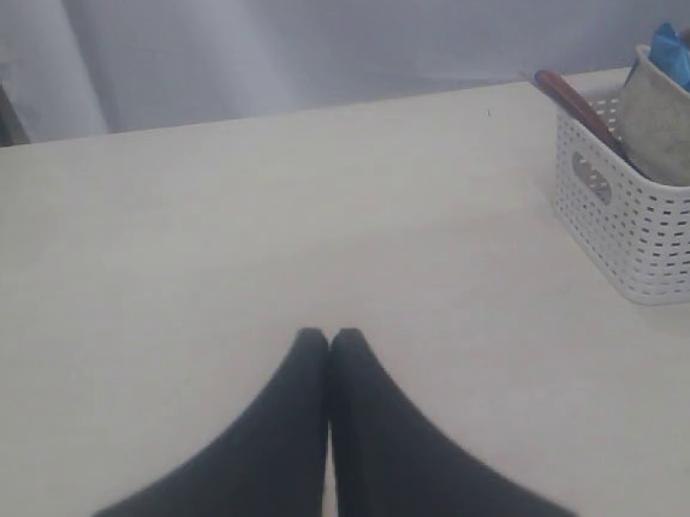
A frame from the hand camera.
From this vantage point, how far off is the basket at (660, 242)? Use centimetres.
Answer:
Estimated at 35.3 centimetres.
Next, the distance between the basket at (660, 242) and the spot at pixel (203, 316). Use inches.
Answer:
Best guess: 11.2 inches.
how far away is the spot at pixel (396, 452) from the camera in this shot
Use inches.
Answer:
Around 2.9 inches.
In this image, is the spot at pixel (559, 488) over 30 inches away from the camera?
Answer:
No
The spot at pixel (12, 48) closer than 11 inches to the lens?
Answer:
No
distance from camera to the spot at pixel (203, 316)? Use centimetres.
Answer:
I'd estimate 39.4 centimetres.
